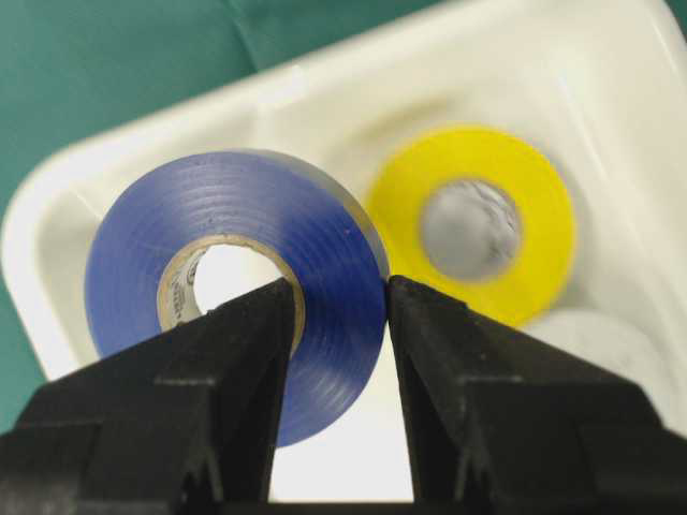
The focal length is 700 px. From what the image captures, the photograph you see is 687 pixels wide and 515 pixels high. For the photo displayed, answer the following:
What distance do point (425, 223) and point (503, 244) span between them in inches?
1.12

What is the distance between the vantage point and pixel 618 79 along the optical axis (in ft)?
0.801

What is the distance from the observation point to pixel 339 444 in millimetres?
244

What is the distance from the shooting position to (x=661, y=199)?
0.817ft

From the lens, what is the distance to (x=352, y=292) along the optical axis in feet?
0.458

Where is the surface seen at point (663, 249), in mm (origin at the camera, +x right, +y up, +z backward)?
(119, 7, -256)

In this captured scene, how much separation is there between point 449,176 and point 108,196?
0.109 meters

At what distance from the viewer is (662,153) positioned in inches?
9.50

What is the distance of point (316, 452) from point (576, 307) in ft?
0.360

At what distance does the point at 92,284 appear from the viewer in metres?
0.146

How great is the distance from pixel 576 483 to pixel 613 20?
0.201 m

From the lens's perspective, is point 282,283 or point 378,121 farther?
point 378,121

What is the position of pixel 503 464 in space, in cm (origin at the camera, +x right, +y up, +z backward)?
(1.8, -2.2, -7.8)

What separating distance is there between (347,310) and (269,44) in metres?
0.137

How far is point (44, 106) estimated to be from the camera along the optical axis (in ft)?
0.769

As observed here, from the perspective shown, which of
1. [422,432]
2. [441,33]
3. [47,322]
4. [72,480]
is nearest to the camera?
[72,480]

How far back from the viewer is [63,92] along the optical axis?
0.235 m

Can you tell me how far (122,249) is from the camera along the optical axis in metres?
0.142

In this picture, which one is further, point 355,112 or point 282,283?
point 355,112

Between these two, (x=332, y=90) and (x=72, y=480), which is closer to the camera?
(x=72, y=480)

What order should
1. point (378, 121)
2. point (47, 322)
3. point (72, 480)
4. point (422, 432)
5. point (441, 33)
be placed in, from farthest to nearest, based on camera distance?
point (378, 121) → point (441, 33) → point (47, 322) → point (422, 432) → point (72, 480)

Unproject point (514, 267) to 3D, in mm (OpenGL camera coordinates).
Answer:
(59, 0, -234)

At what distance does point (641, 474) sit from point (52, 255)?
17.4cm
